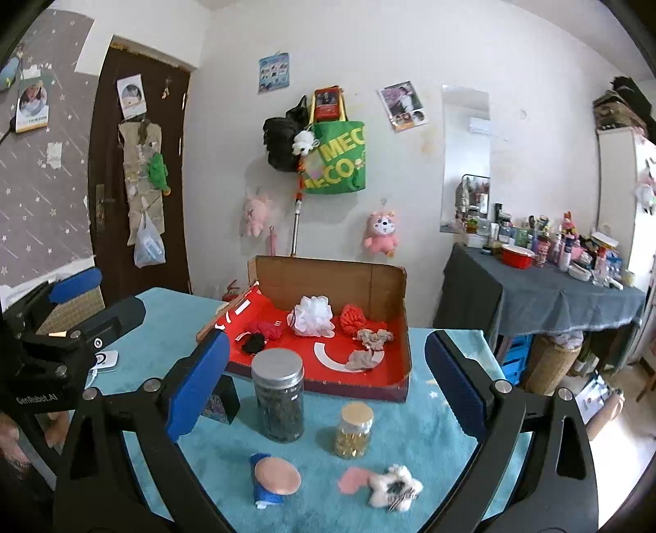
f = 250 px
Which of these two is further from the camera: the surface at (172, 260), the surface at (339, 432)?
surface at (172, 260)
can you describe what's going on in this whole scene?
Black and blue gripper jaws reach over a table covered in a teal cloth, where an open box with a red inside holds scrunchies and other small fabric items. Two jars and a few small things sit in front of it. Behind are a white wall with hanging bags, plush toys and pictures, a dark door on the left, and a cluttered table with bottles on the right.
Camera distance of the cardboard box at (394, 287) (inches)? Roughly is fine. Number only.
22
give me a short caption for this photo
A gripper reaches over a table with an open box of scrunchies in a lived-in room.
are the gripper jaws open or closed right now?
The jaws are open, with a wide gap between them.
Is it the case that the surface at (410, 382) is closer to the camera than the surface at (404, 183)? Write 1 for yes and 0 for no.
1
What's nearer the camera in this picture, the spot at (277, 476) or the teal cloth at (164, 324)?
spot at (277, 476)
